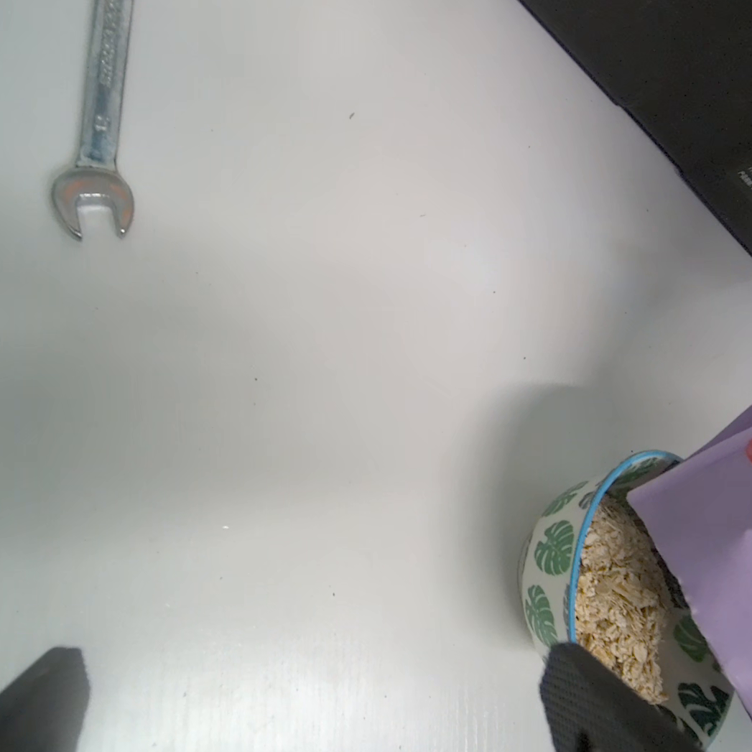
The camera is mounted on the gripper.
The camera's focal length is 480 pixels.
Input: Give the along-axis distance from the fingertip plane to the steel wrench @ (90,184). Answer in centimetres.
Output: around 12.1 centimetres
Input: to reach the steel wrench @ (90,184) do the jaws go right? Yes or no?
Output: no
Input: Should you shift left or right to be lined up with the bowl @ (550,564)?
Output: right
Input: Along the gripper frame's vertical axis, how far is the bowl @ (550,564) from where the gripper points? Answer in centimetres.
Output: 6.2 centimetres down
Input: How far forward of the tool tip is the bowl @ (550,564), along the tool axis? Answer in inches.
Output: around 3.4 inches
